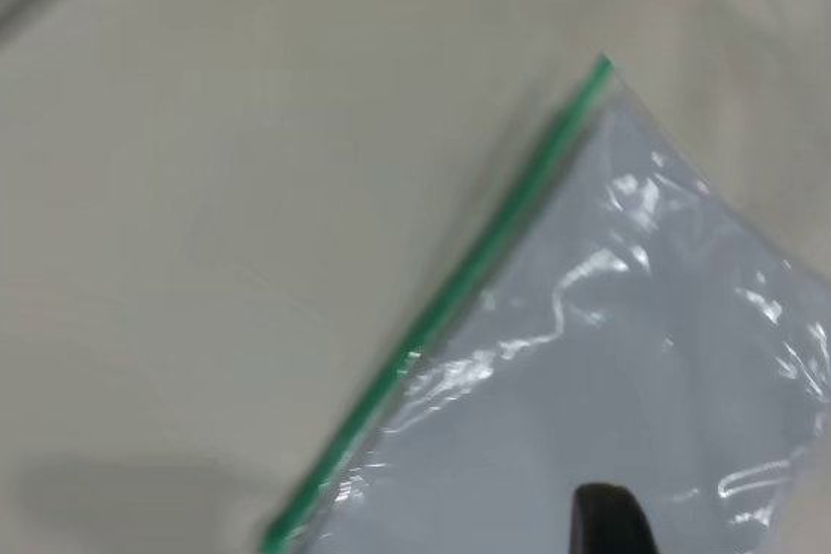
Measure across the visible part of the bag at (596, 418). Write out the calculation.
Real size ≈ 23.3 cm
Opposite edges: (430, 303), (763, 535)
Apparent size = √((763 − 430)² + (535 − 303)²) = 406 px
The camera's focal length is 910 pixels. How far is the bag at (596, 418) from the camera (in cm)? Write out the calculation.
Depth = focal length × real size / apparent size = 910 × 23.3 / 406 = 52.2 cm
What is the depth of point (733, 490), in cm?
51.9
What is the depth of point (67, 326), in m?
0.442
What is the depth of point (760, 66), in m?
0.551
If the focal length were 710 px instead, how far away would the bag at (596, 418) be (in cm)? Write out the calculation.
Depth = focal length × real size / apparent size = 710 × 23.3 / 406 = 40.7 cm
